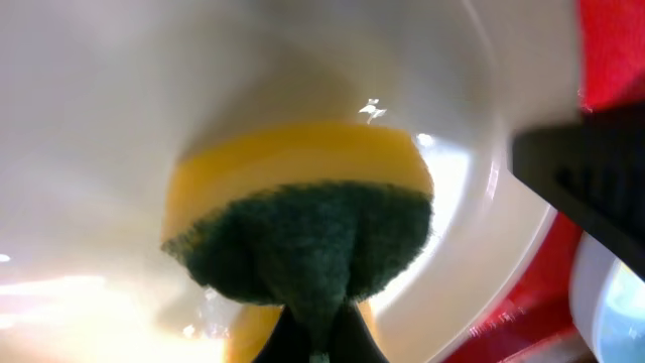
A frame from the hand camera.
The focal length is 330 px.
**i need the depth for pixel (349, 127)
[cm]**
8.3 cm

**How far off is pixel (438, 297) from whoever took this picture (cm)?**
13.5 cm

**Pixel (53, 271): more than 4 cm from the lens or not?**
yes

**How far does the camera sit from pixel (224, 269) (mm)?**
73 mm

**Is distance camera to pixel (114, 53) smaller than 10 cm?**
yes

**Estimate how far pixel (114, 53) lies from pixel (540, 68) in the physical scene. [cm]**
11.5 cm

